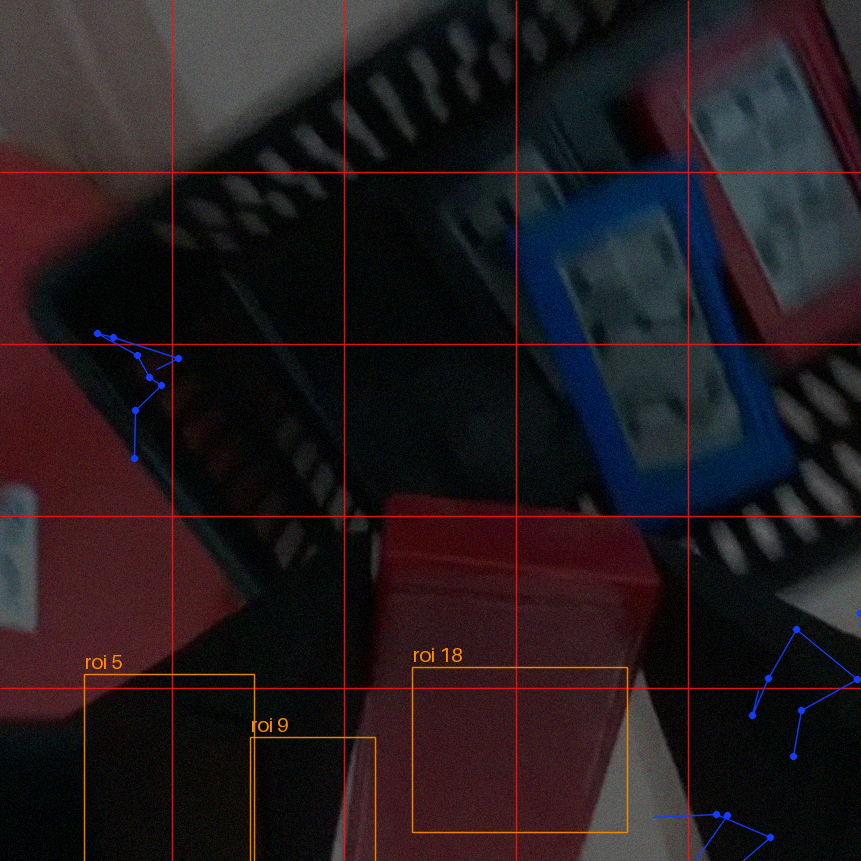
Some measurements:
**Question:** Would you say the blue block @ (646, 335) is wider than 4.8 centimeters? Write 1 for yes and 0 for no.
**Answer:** 0

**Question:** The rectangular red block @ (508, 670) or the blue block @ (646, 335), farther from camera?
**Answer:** the blue block

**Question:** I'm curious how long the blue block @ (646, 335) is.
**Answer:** 6.6 centimeters

